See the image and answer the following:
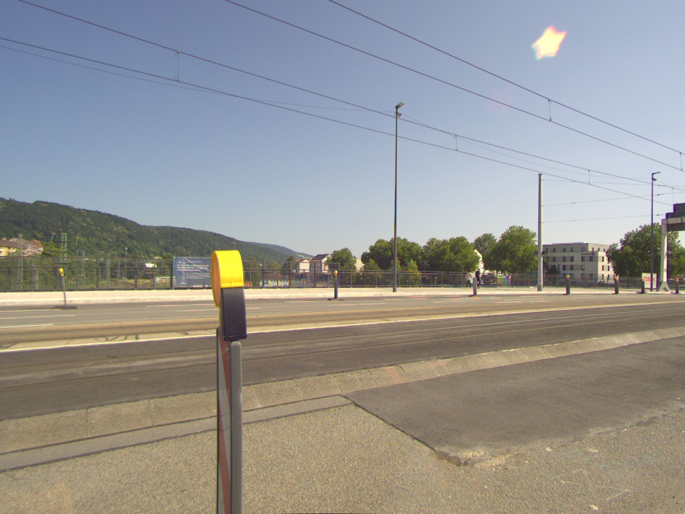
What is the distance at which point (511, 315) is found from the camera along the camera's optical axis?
36.5 ft

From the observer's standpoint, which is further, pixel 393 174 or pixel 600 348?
pixel 393 174

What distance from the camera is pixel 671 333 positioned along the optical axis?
30.3 ft

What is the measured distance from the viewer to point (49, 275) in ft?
72.6

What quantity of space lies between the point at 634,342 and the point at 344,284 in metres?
23.7

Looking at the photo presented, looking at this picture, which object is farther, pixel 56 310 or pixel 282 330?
pixel 56 310

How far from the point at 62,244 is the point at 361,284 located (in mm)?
27917

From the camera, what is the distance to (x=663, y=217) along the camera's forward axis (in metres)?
47.5

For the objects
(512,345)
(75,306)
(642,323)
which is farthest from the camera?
(75,306)

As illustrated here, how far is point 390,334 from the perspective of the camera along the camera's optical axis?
7.73m

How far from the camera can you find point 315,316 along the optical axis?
10.3 meters

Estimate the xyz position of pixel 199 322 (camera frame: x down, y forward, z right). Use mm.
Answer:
(1364, 9017, -3095)

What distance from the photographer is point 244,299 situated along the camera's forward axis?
19589 mm

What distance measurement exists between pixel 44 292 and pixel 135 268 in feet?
17.2

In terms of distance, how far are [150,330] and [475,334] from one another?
599 cm

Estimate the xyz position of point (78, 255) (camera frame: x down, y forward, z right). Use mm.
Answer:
(-84, 22961, -14691)

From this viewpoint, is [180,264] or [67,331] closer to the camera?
[67,331]

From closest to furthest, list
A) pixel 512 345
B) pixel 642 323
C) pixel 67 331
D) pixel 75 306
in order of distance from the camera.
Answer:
pixel 512 345 → pixel 67 331 → pixel 642 323 → pixel 75 306

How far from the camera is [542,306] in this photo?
14.0 metres

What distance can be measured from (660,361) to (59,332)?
1006 centimetres

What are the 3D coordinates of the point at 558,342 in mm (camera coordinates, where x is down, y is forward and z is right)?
(1429, 7477, 3747)

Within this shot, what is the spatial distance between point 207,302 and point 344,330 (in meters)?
10.9

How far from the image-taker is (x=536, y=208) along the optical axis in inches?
1458
